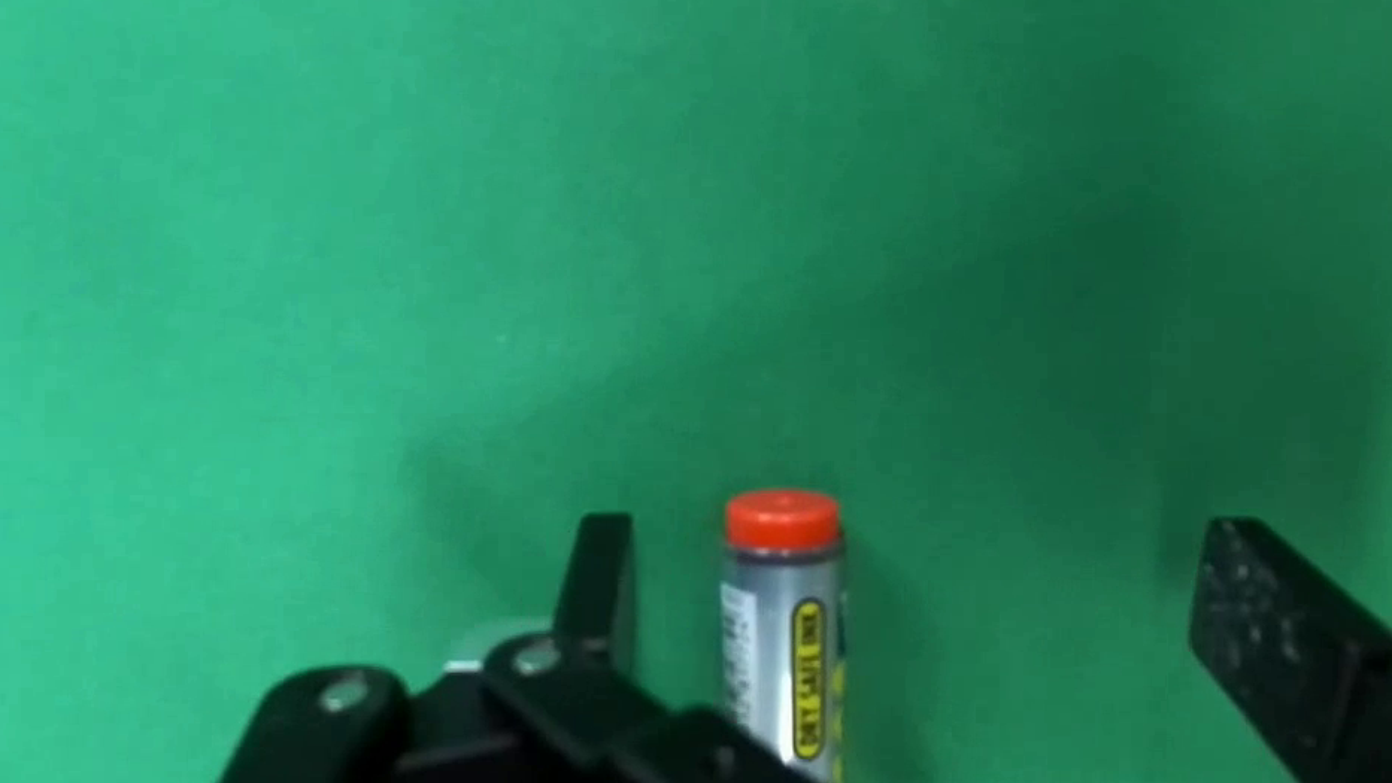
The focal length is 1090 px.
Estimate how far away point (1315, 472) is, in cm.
17.7
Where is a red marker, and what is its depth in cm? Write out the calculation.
Pixel: (781, 634)
Opposite edges: (722, 639), (842, 639)
Span in the image = 842 - 722 = 120 px
Physical span ≈ 1.8 cm
Distance from the camera = focal length * physical span / span in the image = 1090 * 1.8 / 120 = 16.4 cm
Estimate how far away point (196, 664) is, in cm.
17.2
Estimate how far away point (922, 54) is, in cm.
16.2
